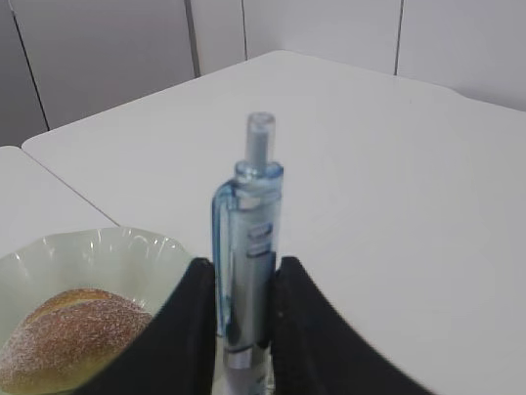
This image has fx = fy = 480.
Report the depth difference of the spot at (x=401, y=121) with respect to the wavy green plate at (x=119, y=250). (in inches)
11.4 inches
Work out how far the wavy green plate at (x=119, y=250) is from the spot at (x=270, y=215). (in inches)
14.5 inches
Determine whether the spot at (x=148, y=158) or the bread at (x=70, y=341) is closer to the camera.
the bread at (x=70, y=341)
